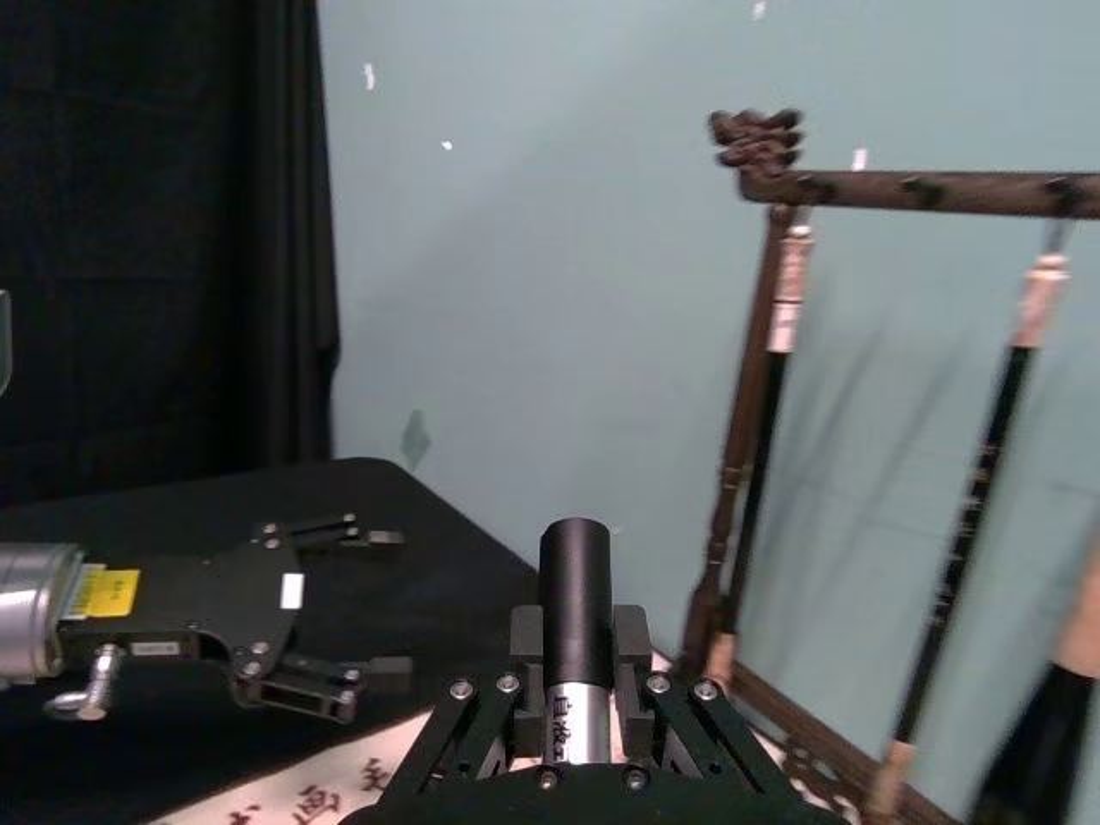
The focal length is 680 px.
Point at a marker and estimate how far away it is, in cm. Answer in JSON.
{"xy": [576, 592], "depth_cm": 16.4}
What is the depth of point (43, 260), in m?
0.779
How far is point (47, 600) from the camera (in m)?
0.292
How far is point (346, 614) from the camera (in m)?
0.523
